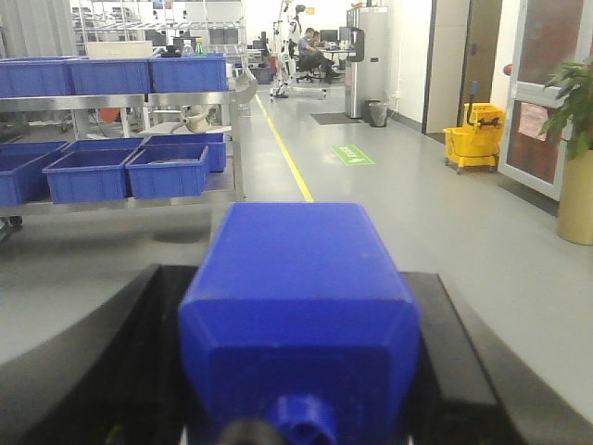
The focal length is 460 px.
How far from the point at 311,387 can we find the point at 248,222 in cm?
4.9

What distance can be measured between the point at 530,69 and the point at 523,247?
130.9cm

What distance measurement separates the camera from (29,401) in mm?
63

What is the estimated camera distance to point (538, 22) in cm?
292.4

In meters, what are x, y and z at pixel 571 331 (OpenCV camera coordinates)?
(1.071, 0.483, 1.748)

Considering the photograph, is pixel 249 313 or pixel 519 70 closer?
pixel 249 313

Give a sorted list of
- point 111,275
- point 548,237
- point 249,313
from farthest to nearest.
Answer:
point 548,237 > point 111,275 > point 249,313

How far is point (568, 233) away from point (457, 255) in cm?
67.1

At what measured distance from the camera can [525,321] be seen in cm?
181.5

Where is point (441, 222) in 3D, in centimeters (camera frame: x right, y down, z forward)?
(92.4, 11.3, 275.8)

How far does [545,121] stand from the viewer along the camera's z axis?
267.9 cm

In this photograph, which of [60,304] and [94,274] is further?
[94,274]

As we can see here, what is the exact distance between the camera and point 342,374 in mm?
77

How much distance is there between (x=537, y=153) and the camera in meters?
3.010

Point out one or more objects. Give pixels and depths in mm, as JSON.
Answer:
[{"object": "similar deep-blue block", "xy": [302, 306], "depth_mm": 79}, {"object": "small round knob", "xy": [304, 419], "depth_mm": 74}]

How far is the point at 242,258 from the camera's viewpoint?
98 millimetres

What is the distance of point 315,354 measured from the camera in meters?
0.076

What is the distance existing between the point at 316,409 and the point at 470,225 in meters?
2.837
